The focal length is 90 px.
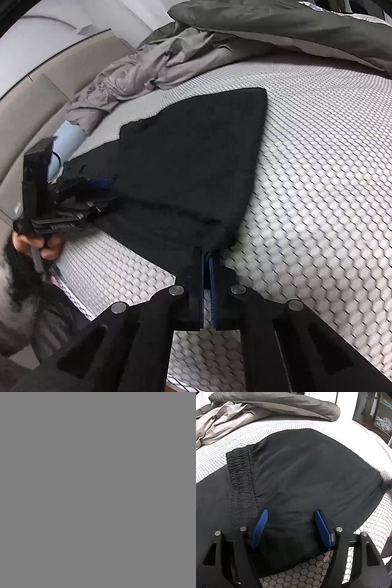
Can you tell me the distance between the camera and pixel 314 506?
0.129m

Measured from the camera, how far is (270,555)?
0.093m

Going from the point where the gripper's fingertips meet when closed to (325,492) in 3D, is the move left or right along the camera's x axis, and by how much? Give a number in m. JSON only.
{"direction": "right", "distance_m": 0.053}

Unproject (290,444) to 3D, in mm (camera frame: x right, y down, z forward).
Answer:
(-9, -102, 191)

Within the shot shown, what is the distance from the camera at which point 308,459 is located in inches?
6.84

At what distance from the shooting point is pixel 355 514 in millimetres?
126

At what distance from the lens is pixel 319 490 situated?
0.145m

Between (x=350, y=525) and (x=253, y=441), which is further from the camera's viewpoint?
(x=253, y=441)

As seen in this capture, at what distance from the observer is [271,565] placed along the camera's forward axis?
0.281ft

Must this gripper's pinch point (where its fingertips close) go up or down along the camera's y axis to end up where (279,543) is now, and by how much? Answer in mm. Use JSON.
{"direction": "down", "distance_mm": 33}

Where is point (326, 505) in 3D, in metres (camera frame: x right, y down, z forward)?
(0.048, 0.023, 0.130)

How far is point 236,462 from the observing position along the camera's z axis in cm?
15.9

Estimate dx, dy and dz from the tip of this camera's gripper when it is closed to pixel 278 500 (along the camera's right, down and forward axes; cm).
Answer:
(-1.9, -2.0, 0.1)

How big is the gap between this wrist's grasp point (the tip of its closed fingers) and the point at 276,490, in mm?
42

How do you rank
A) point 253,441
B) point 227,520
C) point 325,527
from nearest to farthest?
1. point 325,527
2. point 227,520
3. point 253,441

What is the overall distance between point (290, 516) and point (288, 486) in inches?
1.88

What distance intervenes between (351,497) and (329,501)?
0.046 m

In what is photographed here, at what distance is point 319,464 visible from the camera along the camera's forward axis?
170mm

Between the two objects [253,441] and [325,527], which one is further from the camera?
[253,441]

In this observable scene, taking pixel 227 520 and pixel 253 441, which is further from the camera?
pixel 253 441

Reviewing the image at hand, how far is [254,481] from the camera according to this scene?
149 mm

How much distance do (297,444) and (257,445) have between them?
0.297 feet

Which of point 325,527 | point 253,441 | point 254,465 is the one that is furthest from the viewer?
point 253,441

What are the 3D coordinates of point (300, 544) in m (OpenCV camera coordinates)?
(0.008, 0.069, 0.103)

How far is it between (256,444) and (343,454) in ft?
0.688

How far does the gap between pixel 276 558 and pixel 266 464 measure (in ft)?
0.505

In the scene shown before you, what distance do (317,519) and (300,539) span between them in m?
0.034
